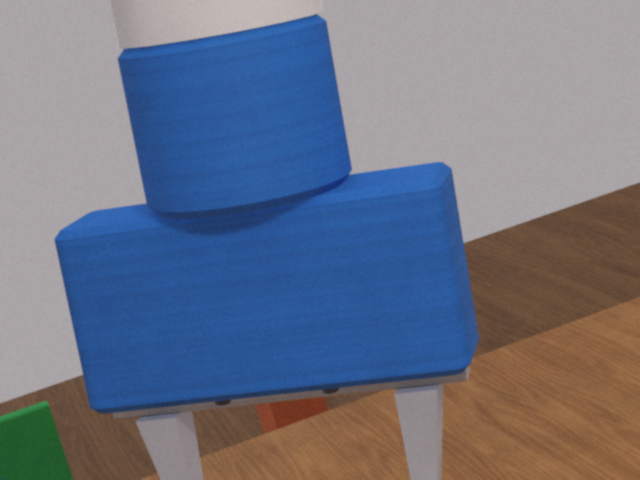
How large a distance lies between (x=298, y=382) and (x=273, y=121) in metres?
0.080

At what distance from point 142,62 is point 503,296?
3.947 metres

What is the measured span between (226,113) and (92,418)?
12.833ft

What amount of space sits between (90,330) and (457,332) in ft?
0.367

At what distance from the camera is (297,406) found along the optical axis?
9.296 feet

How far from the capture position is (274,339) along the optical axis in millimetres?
465

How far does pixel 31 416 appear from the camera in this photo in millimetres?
3290

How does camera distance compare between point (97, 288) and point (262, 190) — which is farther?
point (97, 288)

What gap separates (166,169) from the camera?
0.450 meters

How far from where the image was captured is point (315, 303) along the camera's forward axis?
0.460 meters

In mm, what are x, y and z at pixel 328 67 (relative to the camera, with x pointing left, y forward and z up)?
(-2, 458, 50)

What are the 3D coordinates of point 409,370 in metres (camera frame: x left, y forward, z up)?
(-0.026, 0.459, -0.038)

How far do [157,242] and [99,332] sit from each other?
3.5 cm

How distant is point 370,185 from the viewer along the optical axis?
1.498ft

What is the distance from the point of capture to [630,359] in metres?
1.148

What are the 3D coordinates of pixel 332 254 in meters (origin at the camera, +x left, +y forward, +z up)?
(-0.004, 0.456, -0.004)

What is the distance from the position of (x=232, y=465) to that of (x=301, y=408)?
5.535 feet

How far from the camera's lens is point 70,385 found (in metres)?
4.632

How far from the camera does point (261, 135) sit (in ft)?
1.448
